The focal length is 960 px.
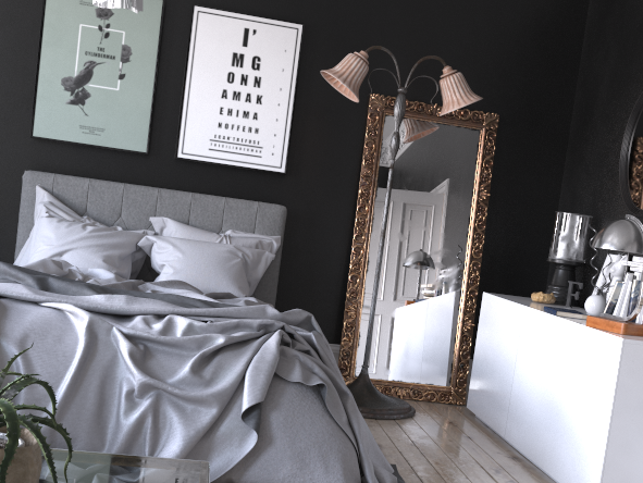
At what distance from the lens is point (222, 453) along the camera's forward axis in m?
4.22

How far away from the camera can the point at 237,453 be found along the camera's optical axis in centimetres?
420

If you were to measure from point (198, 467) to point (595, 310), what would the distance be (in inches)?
141

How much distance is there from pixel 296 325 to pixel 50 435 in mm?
1369

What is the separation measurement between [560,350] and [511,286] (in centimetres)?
222

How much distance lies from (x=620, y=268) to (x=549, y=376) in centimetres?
74

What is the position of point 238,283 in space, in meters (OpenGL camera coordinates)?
(-0.54, -0.28, -6.36)

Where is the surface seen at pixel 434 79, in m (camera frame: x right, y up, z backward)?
(0.76, 1.08, -6.51)

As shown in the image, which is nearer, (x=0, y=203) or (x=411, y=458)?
(x=411, y=458)

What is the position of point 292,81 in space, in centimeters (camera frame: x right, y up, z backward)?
(-20, 114, -704)

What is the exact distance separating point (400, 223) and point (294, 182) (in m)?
0.83

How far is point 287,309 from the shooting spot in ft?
23.5

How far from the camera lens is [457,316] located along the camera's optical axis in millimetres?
7134

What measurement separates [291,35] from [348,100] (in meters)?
0.61

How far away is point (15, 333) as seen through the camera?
433cm

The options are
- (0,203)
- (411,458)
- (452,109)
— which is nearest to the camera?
(411,458)

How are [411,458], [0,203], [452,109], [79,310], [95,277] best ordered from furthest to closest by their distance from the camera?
1. [0,203]
2. [452,109]
3. [95,277]
4. [411,458]
5. [79,310]

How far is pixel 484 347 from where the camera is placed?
6541mm

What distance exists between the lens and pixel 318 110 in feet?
23.4

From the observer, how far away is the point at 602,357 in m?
4.58

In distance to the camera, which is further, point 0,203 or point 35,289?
point 0,203

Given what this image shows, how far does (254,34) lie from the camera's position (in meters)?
7.00

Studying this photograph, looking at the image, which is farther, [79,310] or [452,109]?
[452,109]
